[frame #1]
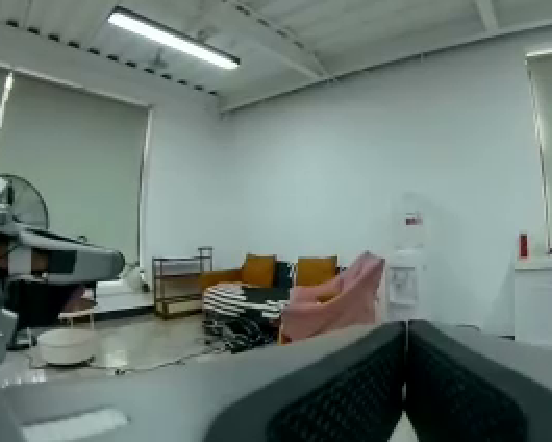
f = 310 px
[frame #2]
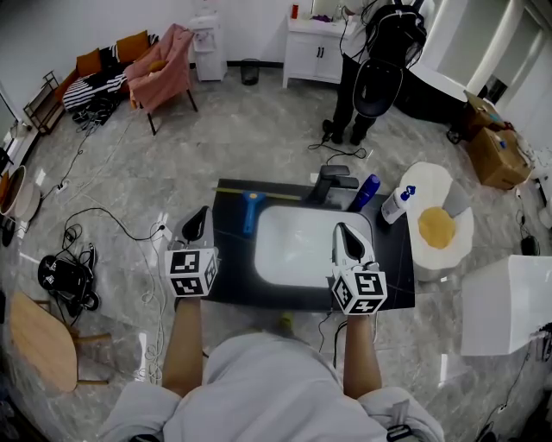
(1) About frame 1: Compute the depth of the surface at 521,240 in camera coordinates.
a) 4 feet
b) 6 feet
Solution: b
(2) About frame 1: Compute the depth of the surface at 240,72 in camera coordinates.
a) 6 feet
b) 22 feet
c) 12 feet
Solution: c
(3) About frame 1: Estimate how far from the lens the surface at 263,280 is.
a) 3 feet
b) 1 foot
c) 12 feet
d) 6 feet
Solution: c
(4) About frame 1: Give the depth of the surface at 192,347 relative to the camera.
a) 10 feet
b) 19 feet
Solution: a
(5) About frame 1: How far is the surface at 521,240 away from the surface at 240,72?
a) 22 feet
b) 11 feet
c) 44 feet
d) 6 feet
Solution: b
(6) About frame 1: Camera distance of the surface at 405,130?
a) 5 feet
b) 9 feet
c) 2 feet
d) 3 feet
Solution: b
